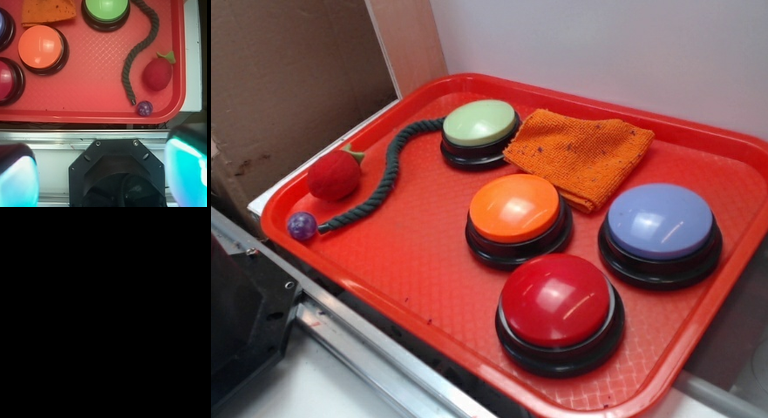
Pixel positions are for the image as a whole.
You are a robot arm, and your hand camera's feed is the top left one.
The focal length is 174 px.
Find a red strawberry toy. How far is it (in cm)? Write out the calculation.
Pixel: (158, 72)
Endpoints: (148, 63), (171, 75)
Span in the image = √((171 - 148)² + (75 - 63)²) = 26 px
Physical span ≈ 4.1 cm
Distance from the camera = focal length × physical span / span in the image = 174 × 4.1 / 26 = 27.4 cm
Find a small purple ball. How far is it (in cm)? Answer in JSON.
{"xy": [145, 109], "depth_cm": 28.1}
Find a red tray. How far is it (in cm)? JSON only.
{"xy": [74, 105], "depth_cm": 29.4}
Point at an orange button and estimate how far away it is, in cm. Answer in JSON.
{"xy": [41, 47], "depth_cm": 26.8}
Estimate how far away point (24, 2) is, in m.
0.29
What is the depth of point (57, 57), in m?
0.27
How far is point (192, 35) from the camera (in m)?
0.31
